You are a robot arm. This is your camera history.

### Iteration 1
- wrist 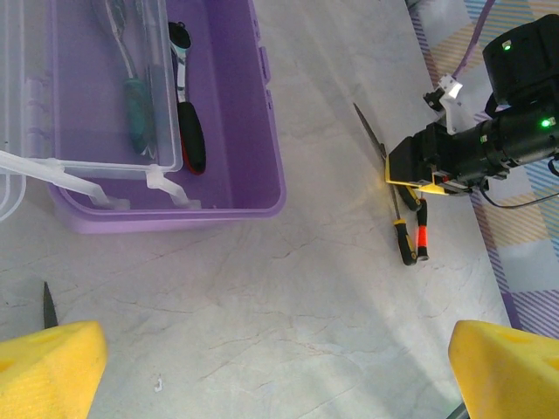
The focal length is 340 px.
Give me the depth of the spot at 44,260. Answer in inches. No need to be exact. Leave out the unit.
9

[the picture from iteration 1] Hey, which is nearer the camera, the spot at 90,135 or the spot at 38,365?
spot at 38,365


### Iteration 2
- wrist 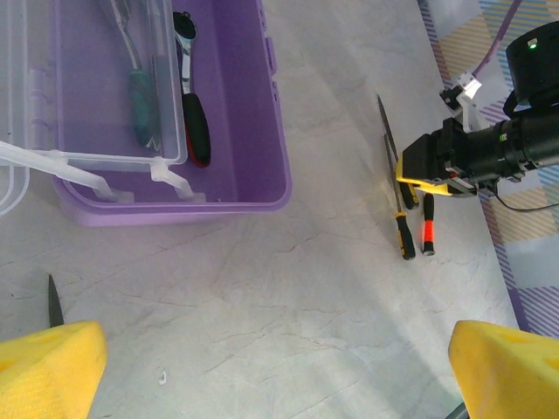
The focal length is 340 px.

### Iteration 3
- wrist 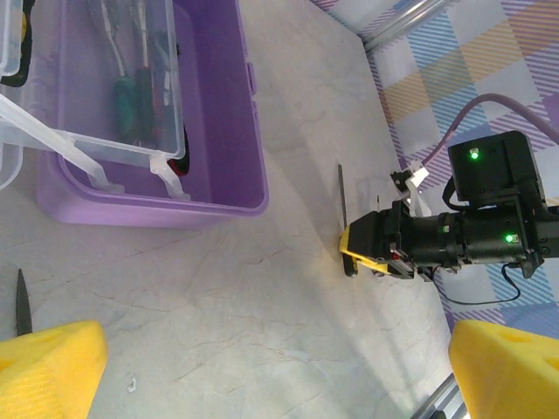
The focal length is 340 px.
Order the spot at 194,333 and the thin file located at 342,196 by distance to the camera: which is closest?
spot at 194,333


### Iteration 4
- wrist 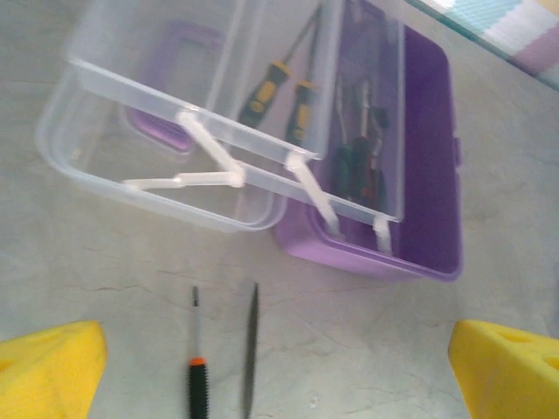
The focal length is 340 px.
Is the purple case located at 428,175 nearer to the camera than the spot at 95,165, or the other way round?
spot at 95,165

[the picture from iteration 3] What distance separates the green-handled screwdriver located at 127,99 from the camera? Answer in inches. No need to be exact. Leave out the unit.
11

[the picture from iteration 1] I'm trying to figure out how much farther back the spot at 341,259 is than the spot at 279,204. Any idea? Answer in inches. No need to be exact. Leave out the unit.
5

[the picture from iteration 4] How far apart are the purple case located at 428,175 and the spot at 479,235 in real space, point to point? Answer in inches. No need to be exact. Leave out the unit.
5

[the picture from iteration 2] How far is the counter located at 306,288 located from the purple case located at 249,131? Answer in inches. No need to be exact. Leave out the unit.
6

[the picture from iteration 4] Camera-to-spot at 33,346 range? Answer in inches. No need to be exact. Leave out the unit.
3

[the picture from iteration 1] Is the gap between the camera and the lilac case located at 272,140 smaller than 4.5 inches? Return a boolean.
False

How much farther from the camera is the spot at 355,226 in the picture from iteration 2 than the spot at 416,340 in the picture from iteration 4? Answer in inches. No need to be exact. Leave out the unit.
3

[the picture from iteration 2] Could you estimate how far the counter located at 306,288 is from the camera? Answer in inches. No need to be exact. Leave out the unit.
13

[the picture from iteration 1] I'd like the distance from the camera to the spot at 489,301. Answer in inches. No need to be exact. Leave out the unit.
22

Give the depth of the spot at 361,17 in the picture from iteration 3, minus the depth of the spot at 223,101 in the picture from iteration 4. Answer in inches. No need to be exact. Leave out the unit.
22

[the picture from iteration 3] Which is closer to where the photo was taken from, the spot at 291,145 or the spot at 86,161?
spot at 86,161

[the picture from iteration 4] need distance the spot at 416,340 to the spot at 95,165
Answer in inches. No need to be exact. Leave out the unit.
13

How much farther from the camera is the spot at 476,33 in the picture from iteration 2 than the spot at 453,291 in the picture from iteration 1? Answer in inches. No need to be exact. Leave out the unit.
6

